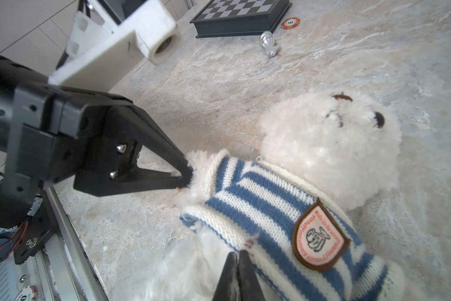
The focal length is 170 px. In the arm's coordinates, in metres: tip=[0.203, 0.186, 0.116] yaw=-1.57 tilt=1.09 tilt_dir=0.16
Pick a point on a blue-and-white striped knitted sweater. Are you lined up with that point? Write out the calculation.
Blue-and-white striped knitted sweater: at (262, 200)
Where the gripper would land, going straight down: (262, 273)
Gap right in the picture ≈ 0.019 m
Gap up in the picture ≈ 0.034 m
Picture right, in the arm's axes = (cos(yaw), sin(yaw)) = (cos(-1.57), sin(-1.57)) = (0.001, -1.000)
Picture up, in the arm's axes = (-sin(yaw), cos(yaw)) = (1.000, 0.001)
Move = gap right · picture right + gap up · picture up = 0.019 · (0.001, -1.000) + 0.034 · (1.000, 0.001) = (0.034, -0.019) m
Target = tip + move = (0.203, 0.186) + (0.034, -0.019) = (0.237, 0.167) m
Distance to move = √(0.034² + (-0.019)²) = 0.039 m
Lined up (within 0.02 m)? 0.039 ≥ 0.02, so no
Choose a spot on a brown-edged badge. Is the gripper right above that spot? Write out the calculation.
Brown-edged badge: at (319, 240)
Where the gripper would land, going straight down: (262, 273)
Gap right in the picture ≈ 0.050 m
Gap up in the picture ≈ 0.011 m
Picture right, in the arm's axes = (cos(yaw), sin(yaw)) = (cos(-1.57), sin(-1.57)) = (0.001, -1.000)
Picture up, in the arm's axes = (-sin(yaw), cos(yaw)) = (1.000, 0.001)
Move = gap right · picture right + gap up · picture up = 0.050 · (0.001, -1.000) + 0.011 · (1.000, 0.001) = (0.011, -0.050) m
Target = tip + move = (0.203, 0.186) + (0.011, -0.050) = (0.214, 0.136) m
Distance to move = √(0.011² + (-0.050)²) = 0.051 m
Lined up (within 0.02 m)? 0.051 ≥ 0.02, so no
